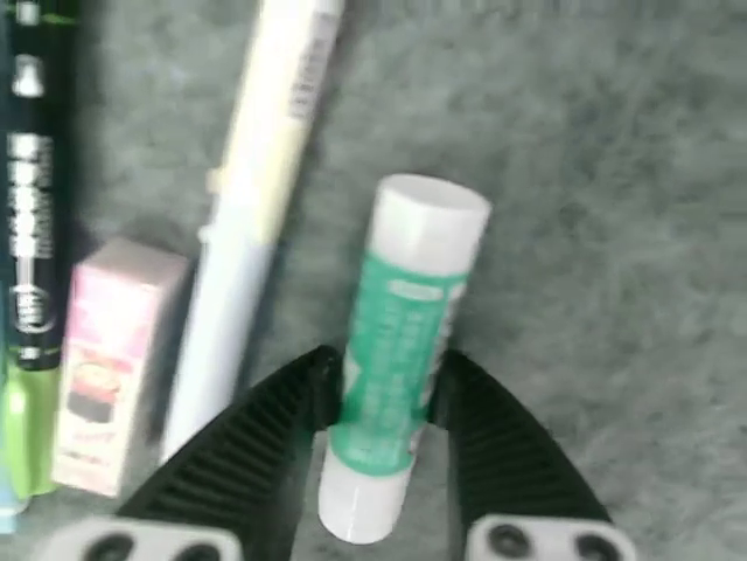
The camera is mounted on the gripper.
[request] From the camera's view, the space between the green marker at (35, 209) and the glue stick at (409, 304) lies on which side of the green marker at (35, 209), left or right?
A) left B) right
[reply] B)
[request] Slicing the image top to bottom at a point between the white pen at (274, 151) and the glue stick at (409, 304), would the glue stick at (409, 304) be in the right or left half?
A) right B) left
[reply] A)
[request] For someone behind the camera facing the same way, is the pink eraser at (110, 351) on their left-hand side?
A) no B) yes
[reply] B)
